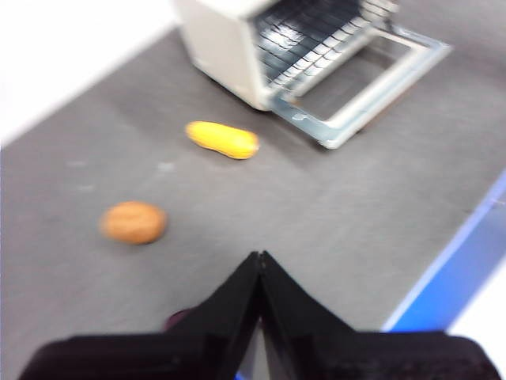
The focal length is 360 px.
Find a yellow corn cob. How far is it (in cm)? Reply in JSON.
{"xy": [234, 142], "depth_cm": 58.2}
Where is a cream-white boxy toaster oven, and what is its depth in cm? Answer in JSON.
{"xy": [269, 51], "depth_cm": 71.5}
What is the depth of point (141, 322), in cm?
48.8
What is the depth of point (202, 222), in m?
0.556
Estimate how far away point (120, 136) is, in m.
0.697
